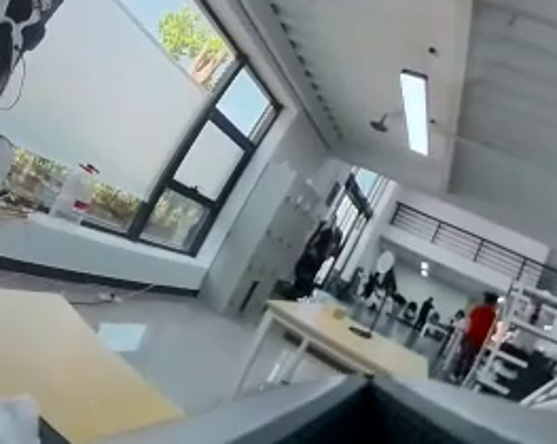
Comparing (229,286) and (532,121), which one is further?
(229,286)

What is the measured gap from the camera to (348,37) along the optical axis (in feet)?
7.967

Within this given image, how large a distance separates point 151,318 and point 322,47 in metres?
2.846

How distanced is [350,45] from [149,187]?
223.4 centimetres

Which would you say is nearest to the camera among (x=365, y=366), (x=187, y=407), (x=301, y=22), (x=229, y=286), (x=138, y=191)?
(x=365, y=366)

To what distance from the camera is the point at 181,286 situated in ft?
11.413

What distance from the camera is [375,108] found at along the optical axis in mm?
3297

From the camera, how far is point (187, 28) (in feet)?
8.555

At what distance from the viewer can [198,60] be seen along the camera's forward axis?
2851mm

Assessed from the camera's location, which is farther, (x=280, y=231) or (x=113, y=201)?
(x=280, y=231)

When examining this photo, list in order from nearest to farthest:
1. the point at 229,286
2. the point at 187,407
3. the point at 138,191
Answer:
the point at 187,407 < the point at 138,191 < the point at 229,286

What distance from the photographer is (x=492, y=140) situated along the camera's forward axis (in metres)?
2.528

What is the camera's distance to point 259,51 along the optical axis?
9.627 feet

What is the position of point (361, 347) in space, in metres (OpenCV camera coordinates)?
(0.441, 0.717, 1.696)

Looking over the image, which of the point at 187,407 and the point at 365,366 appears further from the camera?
the point at 187,407

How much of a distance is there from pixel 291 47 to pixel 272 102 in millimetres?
840

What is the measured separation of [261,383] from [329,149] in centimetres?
330.3

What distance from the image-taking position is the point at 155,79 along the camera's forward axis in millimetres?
2627

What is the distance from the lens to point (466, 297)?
169.39 inches

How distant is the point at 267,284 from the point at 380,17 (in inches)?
124.20

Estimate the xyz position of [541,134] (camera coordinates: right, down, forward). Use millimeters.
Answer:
(2116, -750, 2012)

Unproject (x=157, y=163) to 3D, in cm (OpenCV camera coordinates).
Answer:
(-113.8, -53.4, 302.5)

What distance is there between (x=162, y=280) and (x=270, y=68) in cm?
238.0
